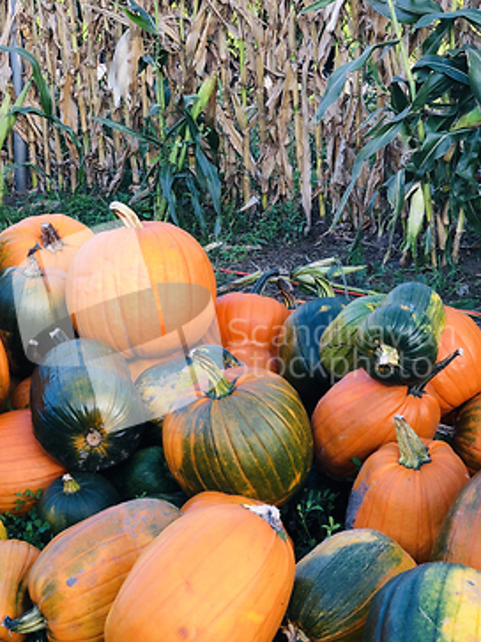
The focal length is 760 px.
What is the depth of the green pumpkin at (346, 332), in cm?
314.5
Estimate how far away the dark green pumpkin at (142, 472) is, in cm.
293.4
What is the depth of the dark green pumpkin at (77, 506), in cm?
273.0
